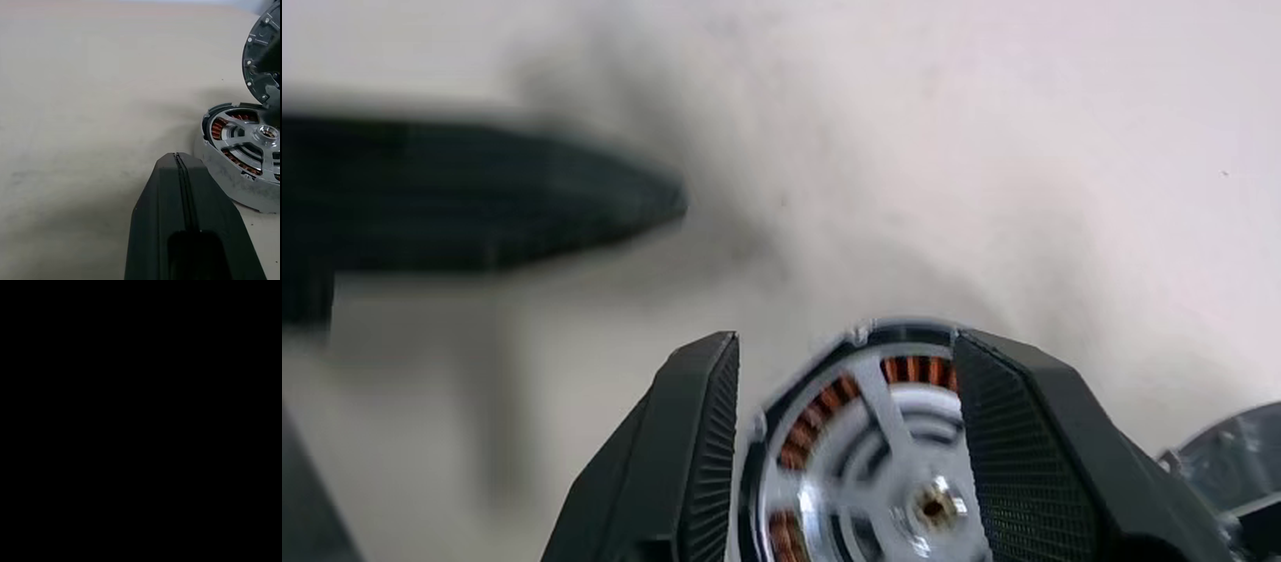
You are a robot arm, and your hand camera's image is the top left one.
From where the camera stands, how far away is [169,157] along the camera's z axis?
0.089m

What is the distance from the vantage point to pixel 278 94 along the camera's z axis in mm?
158

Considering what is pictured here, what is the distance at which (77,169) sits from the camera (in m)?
0.154

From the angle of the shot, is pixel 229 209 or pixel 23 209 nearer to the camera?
pixel 229 209

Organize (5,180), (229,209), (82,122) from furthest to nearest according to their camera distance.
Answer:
(82,122)
(5,180)
(229,209)

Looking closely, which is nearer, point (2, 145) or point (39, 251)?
point (39, 251)

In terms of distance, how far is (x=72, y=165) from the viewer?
156mm

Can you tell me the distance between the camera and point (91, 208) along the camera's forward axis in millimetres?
133

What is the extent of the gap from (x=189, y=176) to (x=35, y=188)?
4.15 inches

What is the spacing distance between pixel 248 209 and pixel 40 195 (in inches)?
4.97

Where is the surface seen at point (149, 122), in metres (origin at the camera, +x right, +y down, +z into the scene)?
(0.008, -0.014, 0.192)

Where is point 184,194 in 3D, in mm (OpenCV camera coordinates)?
(13, 16, 66)

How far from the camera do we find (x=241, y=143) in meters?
0.143

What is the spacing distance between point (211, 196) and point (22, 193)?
4.51 inches

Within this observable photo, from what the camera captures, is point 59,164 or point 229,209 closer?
point 229,209

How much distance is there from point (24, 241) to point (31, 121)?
0.097 meters

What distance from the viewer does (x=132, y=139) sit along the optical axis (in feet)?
0.582

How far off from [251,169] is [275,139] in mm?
32

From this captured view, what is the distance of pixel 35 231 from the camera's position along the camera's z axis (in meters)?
0.121

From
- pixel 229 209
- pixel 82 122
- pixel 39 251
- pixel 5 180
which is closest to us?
pixel 229 209

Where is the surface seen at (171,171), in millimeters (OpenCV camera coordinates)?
(10, 10, 74)

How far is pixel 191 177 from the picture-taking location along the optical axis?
0.071 meters

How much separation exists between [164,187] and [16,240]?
0.297 ft
